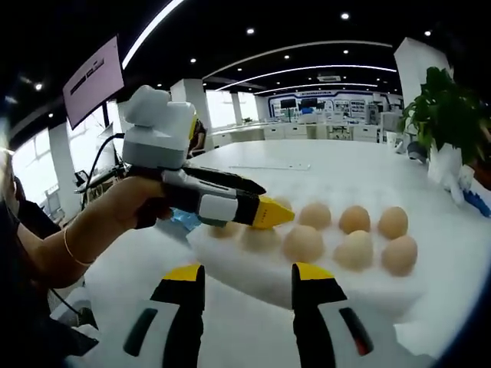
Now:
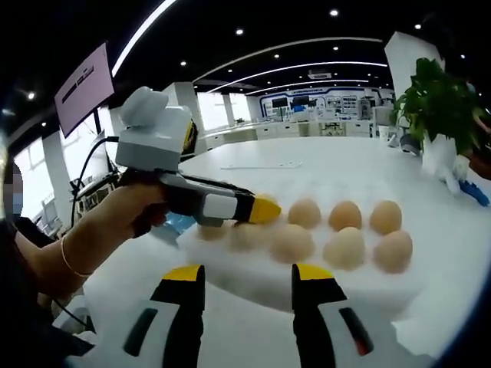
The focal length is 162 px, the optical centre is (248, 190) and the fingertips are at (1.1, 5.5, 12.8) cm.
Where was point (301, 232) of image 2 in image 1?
[312, 234]
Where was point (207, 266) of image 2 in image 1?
[213, 265]
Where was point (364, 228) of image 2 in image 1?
[372, 232]
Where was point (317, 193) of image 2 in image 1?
[328, 196]
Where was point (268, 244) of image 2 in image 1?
[280, 244]
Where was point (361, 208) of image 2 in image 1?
[370, 212]
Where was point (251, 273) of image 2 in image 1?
[260, 272]
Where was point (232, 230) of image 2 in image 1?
[243, 229]
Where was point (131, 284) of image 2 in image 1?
[135, 275]
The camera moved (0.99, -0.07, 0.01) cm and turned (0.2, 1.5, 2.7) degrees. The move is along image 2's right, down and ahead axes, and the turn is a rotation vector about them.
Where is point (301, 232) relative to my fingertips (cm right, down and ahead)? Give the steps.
In image 1: (312, 234)
Lens distortion: small
Without the rotation = (312, 234) rotated by (-0.2, -1.5, -2.7) degrees = (309, 231)
Disparity in x = 309 - 301 = 8 px, too small to triangulate
Depth by eye ≈ 14.6 cm
Right of the camera ≈ 5.2 cm
Down from the camera ≈ 4.1 cm
Offset = (right, down, depth) - fingertips = (5.2, 4.1, 14.6) - (1.1, 5.5, 12.8) = (4.1, -1.4, 1.8) cm
Would closing now pinch that exact spot? no
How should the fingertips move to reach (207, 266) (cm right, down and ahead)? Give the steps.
In image 1: (213, 265)
Lens distortion: small
Without the rotation = (213, 265) rotated by (-0.2, -1.5, -2.7) degrees = (212, 268)
Disparity in x = 212 - 207 = 5 px, too small to triangulate
Depth by eye ≈ 17.2 cm
Right of the camera ≈ -4.8 cm
Down from the camera ≈ 9.0 cm
Offset = (right, down, depth) - fingertips = (-4.8, 9.0, 17.2) - (1.1, 5.5, 12.8) = (-5.9, 3.5, 4.4) cm
Would closing now pinch that exact spot? no
